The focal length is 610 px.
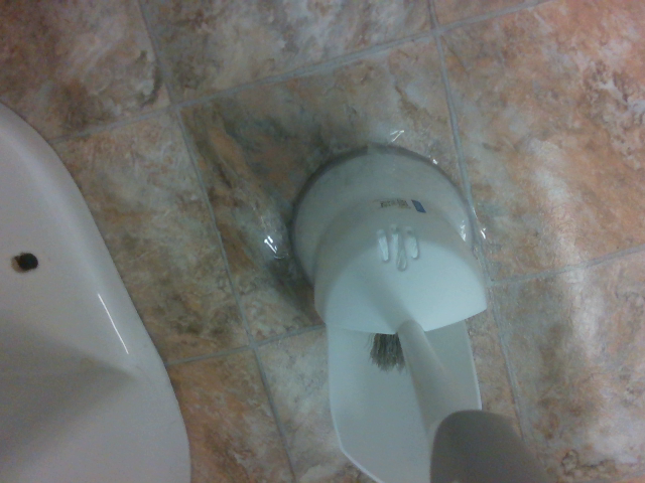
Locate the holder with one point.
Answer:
(388,235)

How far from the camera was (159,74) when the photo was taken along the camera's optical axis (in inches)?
13.55

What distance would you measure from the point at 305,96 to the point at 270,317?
0.139 meters

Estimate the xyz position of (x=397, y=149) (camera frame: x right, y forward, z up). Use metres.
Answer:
(0.044, 0.354, 0.053)

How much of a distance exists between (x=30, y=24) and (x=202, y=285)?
0.576 feet

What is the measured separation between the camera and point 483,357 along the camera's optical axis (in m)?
0.396

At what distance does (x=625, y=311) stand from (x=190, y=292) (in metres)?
0.272

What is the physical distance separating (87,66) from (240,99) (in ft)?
0.286

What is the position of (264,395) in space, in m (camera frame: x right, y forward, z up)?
(-0.038, 0.406, -0.103)

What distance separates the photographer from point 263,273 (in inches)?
14.90

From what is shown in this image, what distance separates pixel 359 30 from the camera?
335mm

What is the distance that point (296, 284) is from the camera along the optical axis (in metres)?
0.380

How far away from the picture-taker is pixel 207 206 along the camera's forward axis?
0.366 metres

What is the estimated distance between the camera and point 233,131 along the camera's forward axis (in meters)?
0.352

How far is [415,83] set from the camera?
0.343 metres
